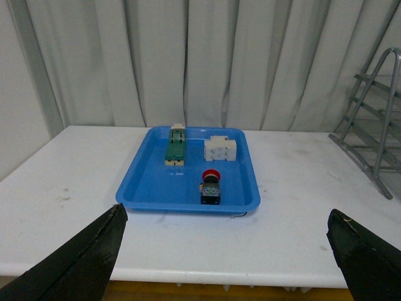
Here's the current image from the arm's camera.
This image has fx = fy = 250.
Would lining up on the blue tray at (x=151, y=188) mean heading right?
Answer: No.
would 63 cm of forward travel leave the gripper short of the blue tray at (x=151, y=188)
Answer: No.
